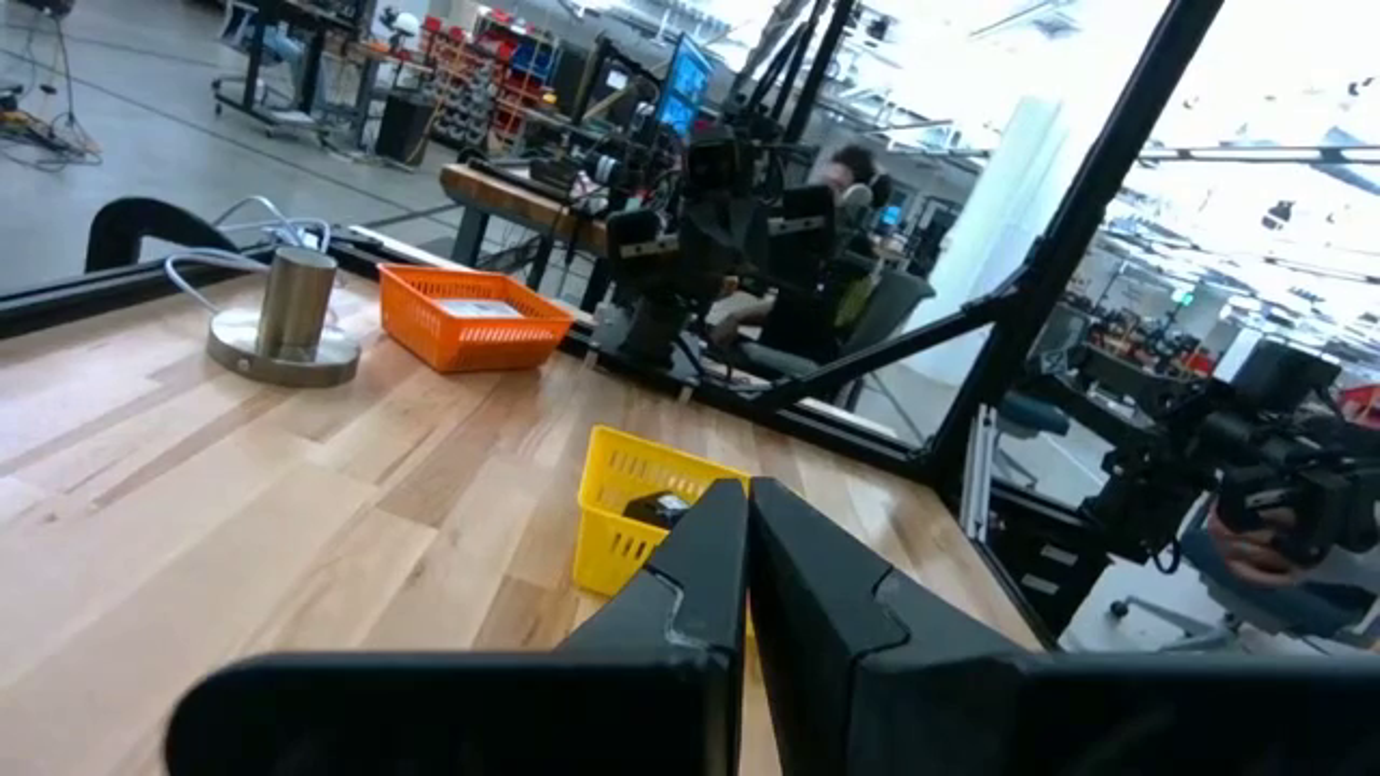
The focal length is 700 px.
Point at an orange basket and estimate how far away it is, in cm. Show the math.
Position in the image: (458, 343)
Edges: (382, 315), (565, 331)
Apparent span = √((565 − 382)² + (331 − 315)²) = 184 px
Physical span ≈ 16.5 cm
Depth = focal length × physical span ÷ apparent span = 700 × 16.5 ÷ 184 = 62.8 cm
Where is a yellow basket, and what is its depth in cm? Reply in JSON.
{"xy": [635, 466], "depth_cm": 49.1}
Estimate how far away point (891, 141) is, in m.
4.432
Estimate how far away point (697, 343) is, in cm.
81.7
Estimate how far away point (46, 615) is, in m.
0.264
